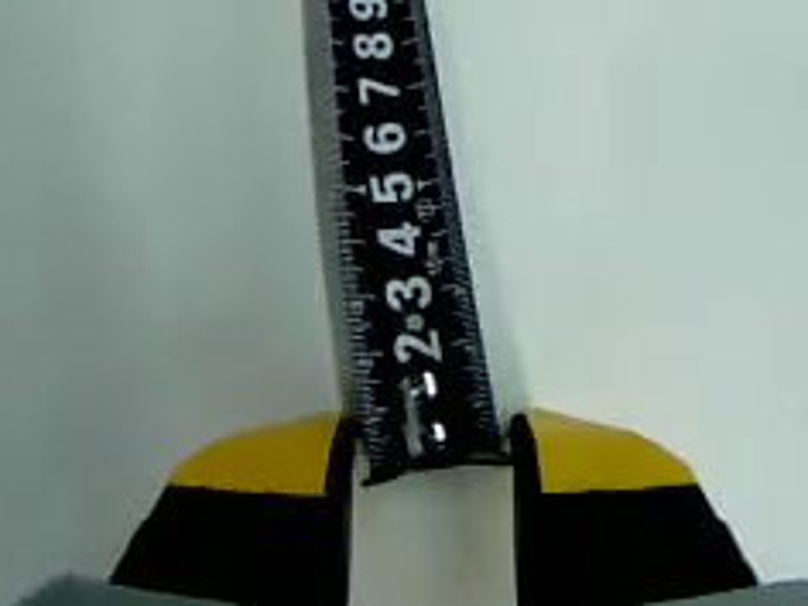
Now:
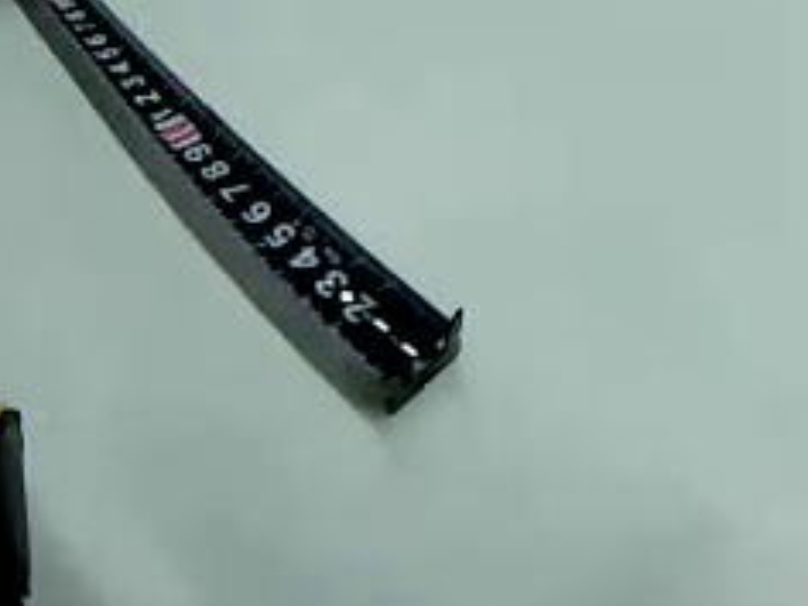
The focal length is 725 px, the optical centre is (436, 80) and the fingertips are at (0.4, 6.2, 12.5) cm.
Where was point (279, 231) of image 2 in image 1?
[386, 130]
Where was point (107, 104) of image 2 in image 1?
out of view
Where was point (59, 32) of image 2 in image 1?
out of view
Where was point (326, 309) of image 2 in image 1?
[372, 269]
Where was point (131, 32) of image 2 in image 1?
out of view
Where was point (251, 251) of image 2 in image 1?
[337, 139]
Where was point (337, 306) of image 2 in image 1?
[387, 272]
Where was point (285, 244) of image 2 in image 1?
[383, 154]
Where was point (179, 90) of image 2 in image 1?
out of view
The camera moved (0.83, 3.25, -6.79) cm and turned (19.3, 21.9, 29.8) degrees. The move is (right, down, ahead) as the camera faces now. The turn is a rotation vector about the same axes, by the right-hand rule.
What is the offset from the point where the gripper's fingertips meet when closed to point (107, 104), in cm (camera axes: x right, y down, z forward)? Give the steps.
Match in image 1: out of view, so can't triangulate
Estimated depth ~ 21.8 cm
Right of the camera ~ -10.6 cm
Down from the camera ~ 0.8 cm
From the fingertips = (right, down, depth) - fingertips = (-10.6, 0.8, 21.8) - (0.4, 6.2, 12.5) = (-11.0, -5.4, 9.3) cm
If I closed now, would that point be between the fingertips? no
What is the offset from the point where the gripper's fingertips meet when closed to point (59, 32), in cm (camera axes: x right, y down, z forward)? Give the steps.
Match in image 1: out of view, so can't triangulate
Estimated depth ~ 23.9 cm
Right of the camera ~ -13.7 cm
Down from the camera ~ -1.8 cm
From the fingertips = (right, down, depth) - fingertips = (-13.7, -1.8, 23.9) - (0.4, 6.2, 12.5) = (-14.1, -8.0, 11.4) cm
If I closed now, would that point be between the fingertips? no
